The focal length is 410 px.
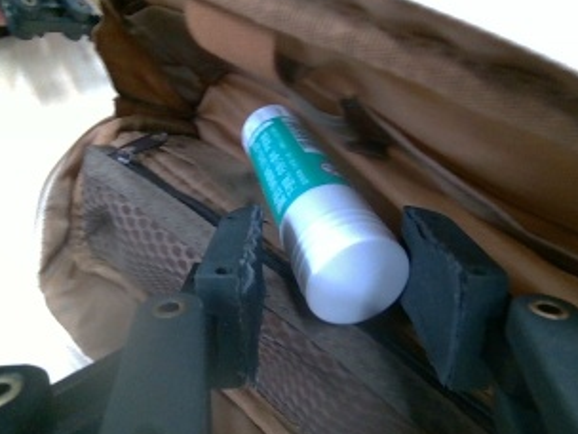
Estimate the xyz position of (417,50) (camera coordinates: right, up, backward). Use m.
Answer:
(0.020, 0.025, -0.062)

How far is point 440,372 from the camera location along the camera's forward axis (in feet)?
0.25

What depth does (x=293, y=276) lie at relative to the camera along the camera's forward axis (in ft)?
0.31

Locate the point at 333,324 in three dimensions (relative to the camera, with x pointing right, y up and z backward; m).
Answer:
(0.011, -0.025, -0.097)

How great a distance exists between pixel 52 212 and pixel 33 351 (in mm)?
54

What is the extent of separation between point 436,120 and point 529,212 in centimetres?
2.9

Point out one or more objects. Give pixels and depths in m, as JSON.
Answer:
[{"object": "green-and-white tube", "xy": [312, 204], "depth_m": 0.092}, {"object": "open brown pouch", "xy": [485, 147], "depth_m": 0.078}]

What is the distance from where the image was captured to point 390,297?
87 mm

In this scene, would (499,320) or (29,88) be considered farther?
(29,88)

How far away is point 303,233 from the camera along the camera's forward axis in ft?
0.29

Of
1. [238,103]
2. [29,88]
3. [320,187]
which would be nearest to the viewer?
[320,187]

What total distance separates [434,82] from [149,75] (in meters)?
0.14

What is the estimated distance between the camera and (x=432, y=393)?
0.09m

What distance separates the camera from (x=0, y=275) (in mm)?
181

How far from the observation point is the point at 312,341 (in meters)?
0.10

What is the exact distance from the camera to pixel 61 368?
0.510ft

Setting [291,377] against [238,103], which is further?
[238,103]

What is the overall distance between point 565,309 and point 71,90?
25.8cm
